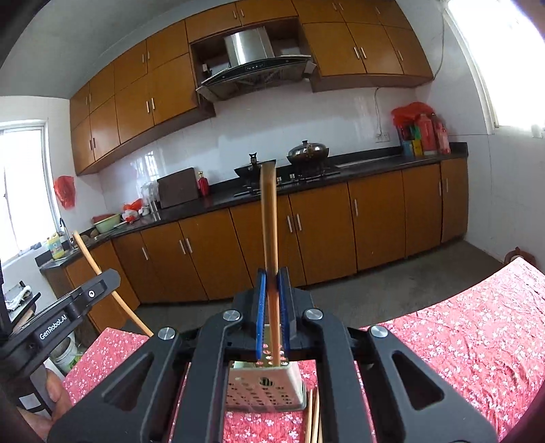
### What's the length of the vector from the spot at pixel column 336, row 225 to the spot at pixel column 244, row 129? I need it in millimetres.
1119 mm

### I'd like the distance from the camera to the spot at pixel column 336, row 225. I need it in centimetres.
130.9 cm

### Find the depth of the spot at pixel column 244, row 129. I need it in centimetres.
169.0 cm

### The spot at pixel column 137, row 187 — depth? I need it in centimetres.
187.7 cm

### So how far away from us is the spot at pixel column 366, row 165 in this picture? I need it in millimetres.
1428 mm

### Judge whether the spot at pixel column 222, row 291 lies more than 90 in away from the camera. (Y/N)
N

